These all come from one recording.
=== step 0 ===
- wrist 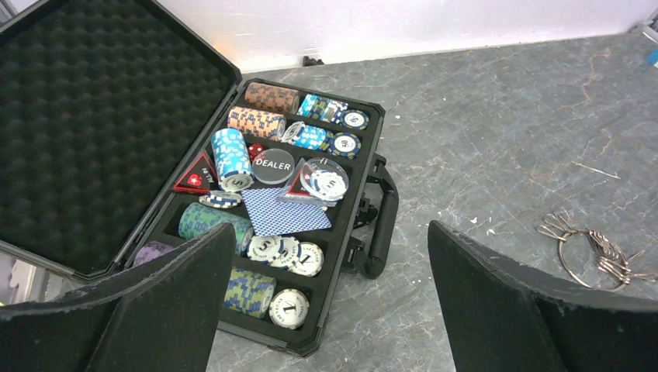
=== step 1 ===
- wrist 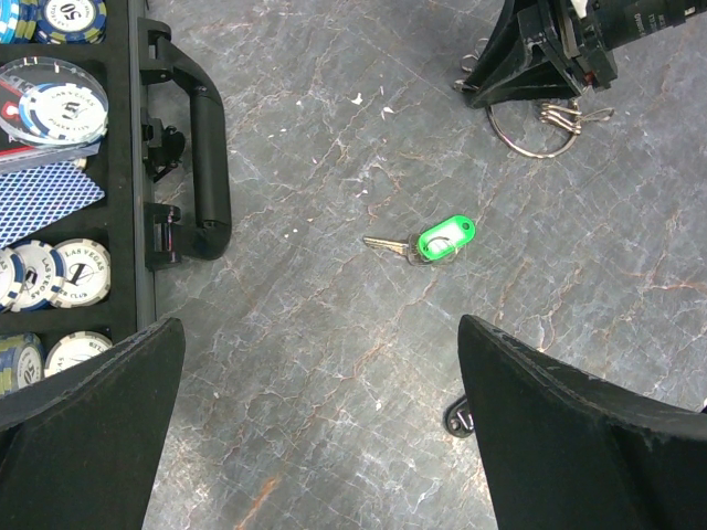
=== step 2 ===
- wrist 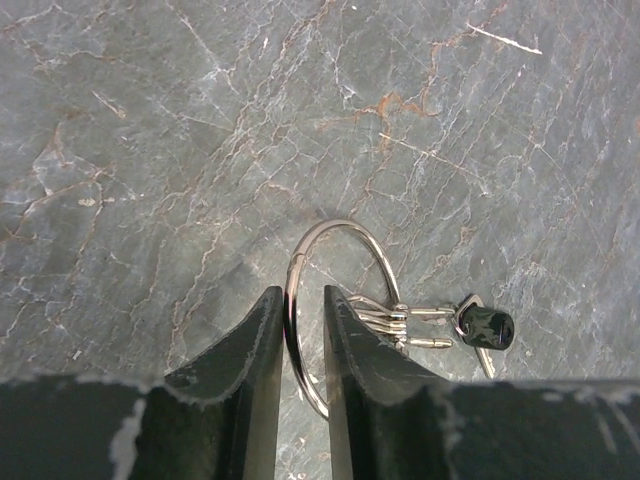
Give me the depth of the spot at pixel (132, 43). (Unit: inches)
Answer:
The range from the camera to the spot at pixel (132, 43) is 5.8in.
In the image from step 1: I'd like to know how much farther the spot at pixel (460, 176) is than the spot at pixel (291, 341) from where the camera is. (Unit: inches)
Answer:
Relative to the spot at pixel (291, 341), the spot at pixel (460, 176) is further back by 2.4in.
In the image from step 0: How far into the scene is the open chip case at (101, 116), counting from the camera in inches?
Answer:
The distance from the camera to the open chip case at (101, 116) comes out to 14.6in.
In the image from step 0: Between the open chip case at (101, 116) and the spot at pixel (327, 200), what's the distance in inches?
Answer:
The distance of the open chip case at (101, 116) from the spot at pixel (327, 200) is about 10.6in.
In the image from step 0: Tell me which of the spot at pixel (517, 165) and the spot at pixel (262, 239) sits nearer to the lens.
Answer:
Of the spot at pixel (262, 239) and the spot at pixel (517, 165), the one nearer the lens is the spot at pixel (262, 239).
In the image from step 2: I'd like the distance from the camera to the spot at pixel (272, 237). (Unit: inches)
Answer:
The camera is separated from the spot at pixel (272, 237) by 7.0in.
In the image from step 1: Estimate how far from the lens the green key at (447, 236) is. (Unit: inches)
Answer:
The camera is separated from the green key at (447, 236) by 14.1in.
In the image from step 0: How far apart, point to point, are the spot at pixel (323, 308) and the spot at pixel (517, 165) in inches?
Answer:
The estimated distance from the spot at pixel (517, 165) to the spot at pixel (323, 308) is 14.6in.
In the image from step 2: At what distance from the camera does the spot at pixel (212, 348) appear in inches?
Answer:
The spot at pixel (212, 348) sits 3.7in from the camera.
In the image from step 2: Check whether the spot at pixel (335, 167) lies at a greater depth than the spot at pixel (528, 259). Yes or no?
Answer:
No
